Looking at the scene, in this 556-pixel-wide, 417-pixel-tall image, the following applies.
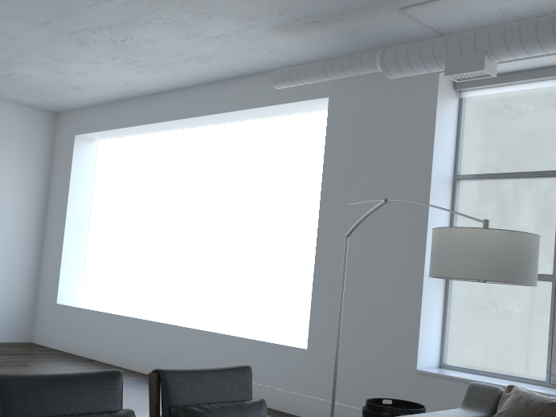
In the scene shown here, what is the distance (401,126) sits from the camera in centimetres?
587

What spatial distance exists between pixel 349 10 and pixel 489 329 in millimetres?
12117

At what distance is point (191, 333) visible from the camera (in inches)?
294

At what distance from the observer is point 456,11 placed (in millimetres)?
5159

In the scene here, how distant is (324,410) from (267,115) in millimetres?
3093

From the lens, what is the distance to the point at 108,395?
3.32 meters

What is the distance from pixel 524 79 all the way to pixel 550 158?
12.9m

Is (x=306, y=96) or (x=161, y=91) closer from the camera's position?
(x=306, y=96)

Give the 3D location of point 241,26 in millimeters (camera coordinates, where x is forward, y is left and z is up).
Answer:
(5917, 299, 1490)

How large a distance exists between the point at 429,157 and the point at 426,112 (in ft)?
1.20

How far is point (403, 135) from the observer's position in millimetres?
5840

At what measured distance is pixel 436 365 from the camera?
222 inches

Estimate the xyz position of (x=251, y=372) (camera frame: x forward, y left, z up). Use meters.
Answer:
(3.98, 0.15, -0.92)

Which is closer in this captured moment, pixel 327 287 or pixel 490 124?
pixel 327 287

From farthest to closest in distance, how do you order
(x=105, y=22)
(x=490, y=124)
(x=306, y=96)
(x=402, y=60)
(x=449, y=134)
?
(x=490, y=124), (x=306, y=96), (x=105, y=22), (x=449, y=134), (x=402, y=60)

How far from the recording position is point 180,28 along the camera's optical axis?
6104 millimetres

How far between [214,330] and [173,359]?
23.8 inches

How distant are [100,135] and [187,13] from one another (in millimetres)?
4247

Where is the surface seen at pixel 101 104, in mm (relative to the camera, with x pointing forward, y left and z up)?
(9312, 2275, 1346)

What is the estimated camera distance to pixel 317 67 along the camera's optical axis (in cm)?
570

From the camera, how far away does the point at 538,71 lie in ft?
17.4

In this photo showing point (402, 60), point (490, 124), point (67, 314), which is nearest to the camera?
point (402, 60)
